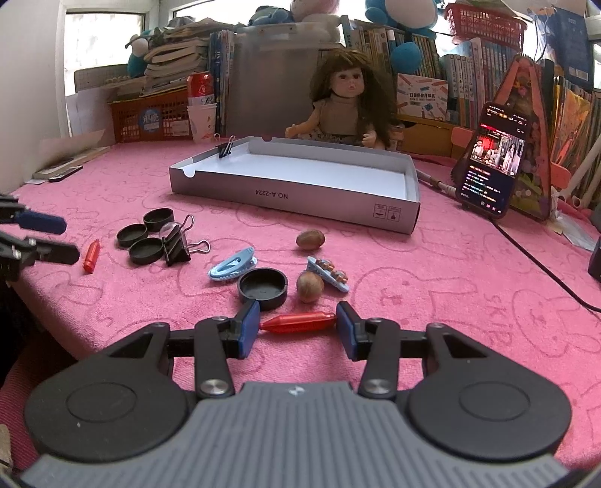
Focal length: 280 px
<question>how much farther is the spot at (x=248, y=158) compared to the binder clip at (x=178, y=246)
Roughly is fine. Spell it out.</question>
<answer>two hundred seventy millimetres</answer>
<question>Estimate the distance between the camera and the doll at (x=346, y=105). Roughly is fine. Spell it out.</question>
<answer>five hundred one millimetres</answer>
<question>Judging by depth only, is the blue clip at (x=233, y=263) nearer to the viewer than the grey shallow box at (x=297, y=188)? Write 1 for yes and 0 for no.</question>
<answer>1</answer>
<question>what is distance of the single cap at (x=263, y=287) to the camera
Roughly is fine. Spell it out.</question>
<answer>one hundred ninety millimetres</answer>
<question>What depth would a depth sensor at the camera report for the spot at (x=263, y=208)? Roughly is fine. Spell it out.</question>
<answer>three hundred four millimetres</answer>
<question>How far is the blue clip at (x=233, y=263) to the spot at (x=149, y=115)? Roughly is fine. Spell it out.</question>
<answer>seven hundred forty-three millimetres</answer>
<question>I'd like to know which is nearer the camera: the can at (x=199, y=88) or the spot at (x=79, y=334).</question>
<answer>the spot at (x=79, y=334)</answer>
